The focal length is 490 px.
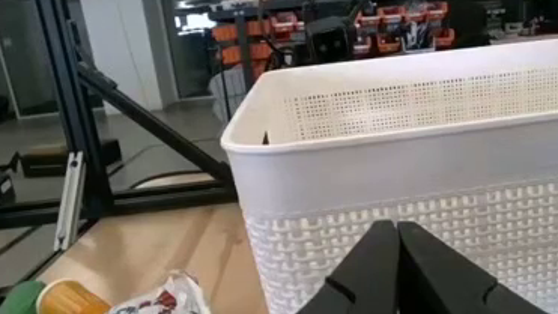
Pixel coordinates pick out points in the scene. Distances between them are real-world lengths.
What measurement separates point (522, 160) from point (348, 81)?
28.5 cm

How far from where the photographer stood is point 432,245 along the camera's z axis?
87 millimetres

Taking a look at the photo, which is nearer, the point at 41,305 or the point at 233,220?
the point at 41,305

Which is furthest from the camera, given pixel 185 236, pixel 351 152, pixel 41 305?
pixel 185 236

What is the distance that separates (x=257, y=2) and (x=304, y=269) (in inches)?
94.00

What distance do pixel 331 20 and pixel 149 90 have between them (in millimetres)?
4442

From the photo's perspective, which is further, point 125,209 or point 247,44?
point 247,44

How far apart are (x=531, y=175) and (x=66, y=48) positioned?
27.93 inches

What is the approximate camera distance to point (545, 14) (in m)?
3.37

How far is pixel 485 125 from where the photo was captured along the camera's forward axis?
0.451 feet

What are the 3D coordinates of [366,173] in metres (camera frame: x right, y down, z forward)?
(0.026, 0.005, 0.143)

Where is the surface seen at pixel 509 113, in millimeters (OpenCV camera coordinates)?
(203, -38, 407)

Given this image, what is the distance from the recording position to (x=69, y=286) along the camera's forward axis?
476 millimetres

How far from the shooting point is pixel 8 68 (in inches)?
190.37

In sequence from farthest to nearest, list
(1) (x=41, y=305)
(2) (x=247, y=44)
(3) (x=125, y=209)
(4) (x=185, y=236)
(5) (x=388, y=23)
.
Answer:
1. (2) (x=247, y=44)
2. (5) (x=388, y=23)
3. (3) (x=125, y=209)
4. (4) (x=185, y=236)
5. (1) (x=41, y=305)

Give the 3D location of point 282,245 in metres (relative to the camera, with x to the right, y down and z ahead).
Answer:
(0.001, 0.028, 0.154)

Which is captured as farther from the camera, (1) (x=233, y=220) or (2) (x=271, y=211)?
(1) (x=233, y=220)

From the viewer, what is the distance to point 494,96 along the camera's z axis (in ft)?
1.34

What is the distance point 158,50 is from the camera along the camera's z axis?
4.82m

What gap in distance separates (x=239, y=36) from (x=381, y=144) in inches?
94.17

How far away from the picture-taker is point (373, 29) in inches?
82.32

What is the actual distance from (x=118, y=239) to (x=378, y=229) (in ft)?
2.06

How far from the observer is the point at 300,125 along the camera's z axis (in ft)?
1.38
